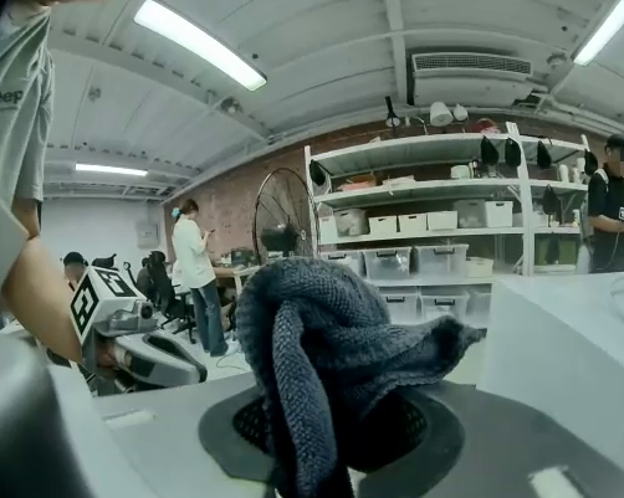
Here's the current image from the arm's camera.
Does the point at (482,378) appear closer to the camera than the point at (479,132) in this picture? Yes
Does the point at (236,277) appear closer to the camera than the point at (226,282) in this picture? Yes
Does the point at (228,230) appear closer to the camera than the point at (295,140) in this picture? No
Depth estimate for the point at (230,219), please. Approx. 3.25 m
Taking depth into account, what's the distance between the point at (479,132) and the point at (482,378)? Approx. 2.08 m
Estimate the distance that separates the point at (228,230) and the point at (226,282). Approx. 0.96 m
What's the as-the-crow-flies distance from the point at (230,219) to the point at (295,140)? Approx. 1.69 m
